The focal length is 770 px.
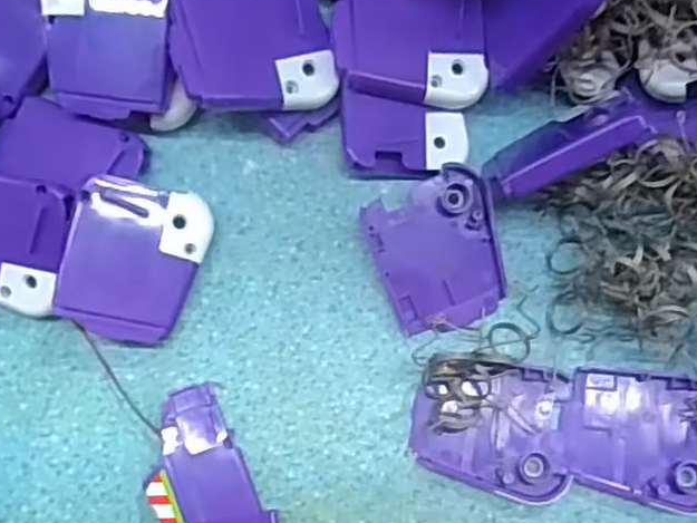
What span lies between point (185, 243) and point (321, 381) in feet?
0.254

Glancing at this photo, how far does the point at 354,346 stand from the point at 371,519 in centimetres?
6.9

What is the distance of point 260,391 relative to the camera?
307 millimetres

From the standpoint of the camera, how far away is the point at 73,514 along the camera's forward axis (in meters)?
0.295

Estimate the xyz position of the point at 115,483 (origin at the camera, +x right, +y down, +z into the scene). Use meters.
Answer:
(-0.092, 0.088, 0.299)

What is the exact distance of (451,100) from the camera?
1.032ft

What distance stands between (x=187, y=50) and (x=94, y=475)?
16.9 centimetres

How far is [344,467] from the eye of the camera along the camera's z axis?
0.299 m

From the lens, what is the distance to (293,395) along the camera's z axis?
30.6 cm

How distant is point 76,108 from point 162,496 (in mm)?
157

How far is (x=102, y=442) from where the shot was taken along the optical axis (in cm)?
30.2

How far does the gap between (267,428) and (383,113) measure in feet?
0.445

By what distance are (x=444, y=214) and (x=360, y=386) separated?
0.078 metres

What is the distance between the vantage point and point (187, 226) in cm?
31.0

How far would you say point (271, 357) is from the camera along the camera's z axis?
1.018 ft

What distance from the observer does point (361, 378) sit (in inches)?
12.10

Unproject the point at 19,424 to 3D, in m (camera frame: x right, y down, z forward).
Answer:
(-0.131, 0.065, 0.303)

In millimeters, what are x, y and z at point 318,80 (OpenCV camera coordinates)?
(-12, -72, 316)
